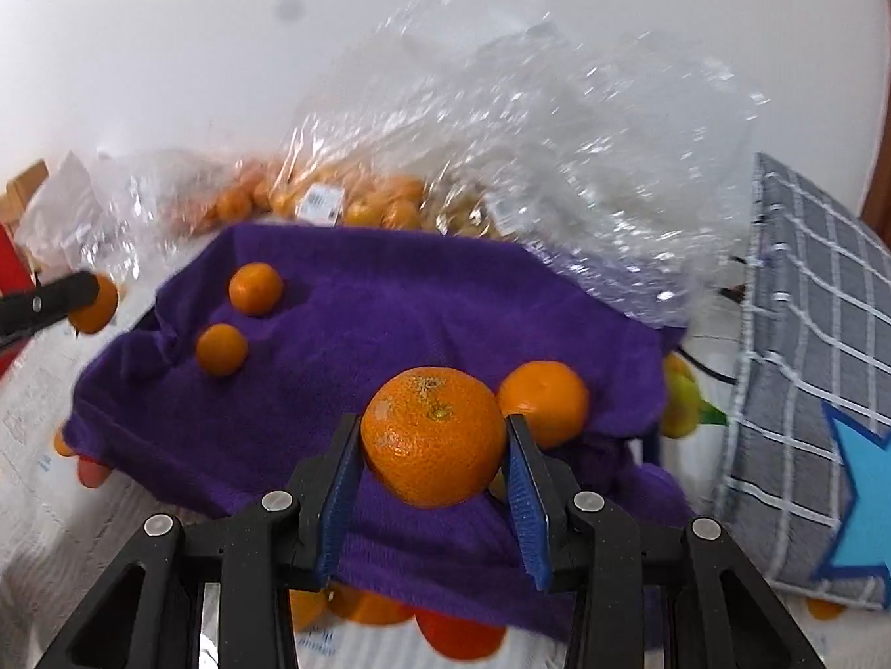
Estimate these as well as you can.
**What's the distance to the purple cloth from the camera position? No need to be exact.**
about 28 centimetres

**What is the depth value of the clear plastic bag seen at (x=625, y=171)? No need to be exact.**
about 24 centimetres

